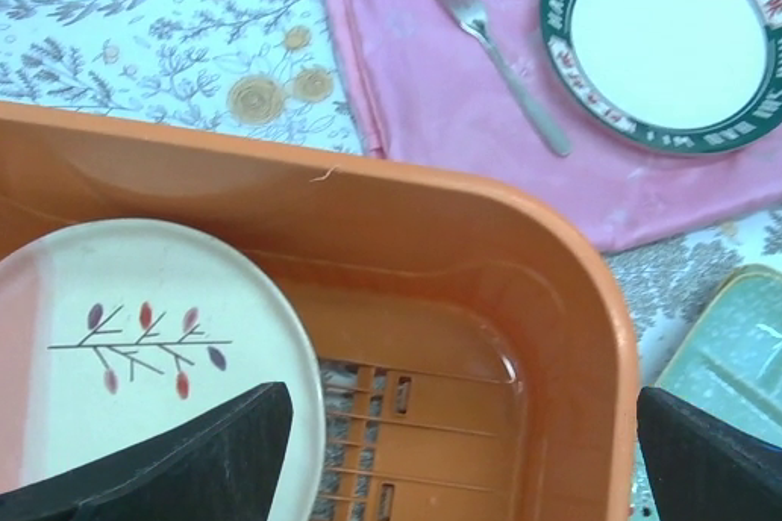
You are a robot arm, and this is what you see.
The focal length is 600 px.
Would a 10 centimeters advance of the TCP along its approach vector fall short of the cream plate located at (685, 53)? Answer yes or no.
yes
Estimate the left/right move needed to align the gripper with the cream plate located at (685, 53). Answer in centimetres.
15.8 centimeters to the right
